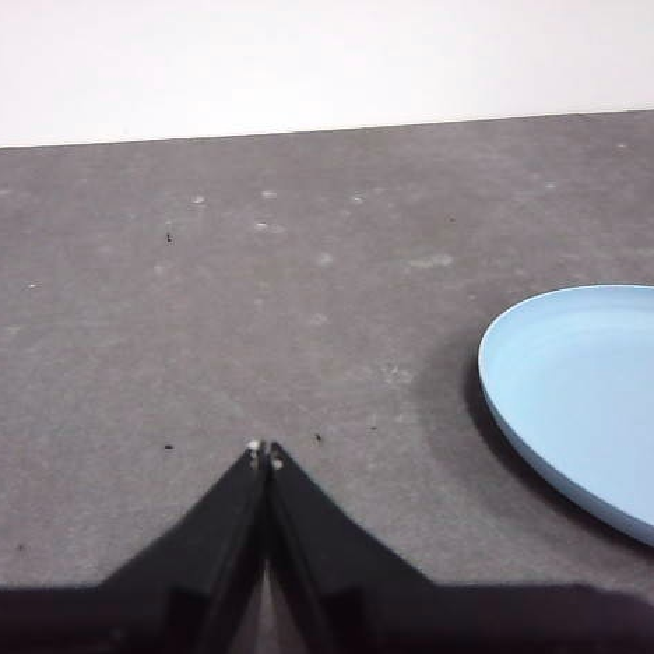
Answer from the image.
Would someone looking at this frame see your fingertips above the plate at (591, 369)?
no
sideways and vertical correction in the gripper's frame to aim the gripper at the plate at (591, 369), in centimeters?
right by 17.8 centimeters, down by 6.7 centimeters
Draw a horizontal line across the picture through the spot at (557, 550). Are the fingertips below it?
no
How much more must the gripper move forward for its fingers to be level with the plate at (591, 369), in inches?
8.0 inches
